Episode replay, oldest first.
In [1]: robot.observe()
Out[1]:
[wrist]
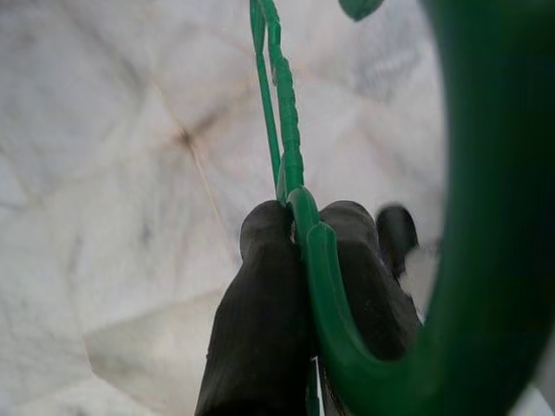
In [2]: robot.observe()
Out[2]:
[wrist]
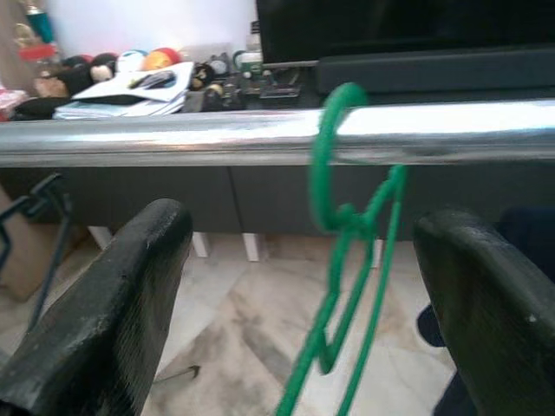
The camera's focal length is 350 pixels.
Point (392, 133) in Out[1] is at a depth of 618 mm.
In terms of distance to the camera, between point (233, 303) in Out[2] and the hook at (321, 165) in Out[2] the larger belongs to point (233, 303) in Out[2].
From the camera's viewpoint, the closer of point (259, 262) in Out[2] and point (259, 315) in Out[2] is point (259, 315) in Out[2].
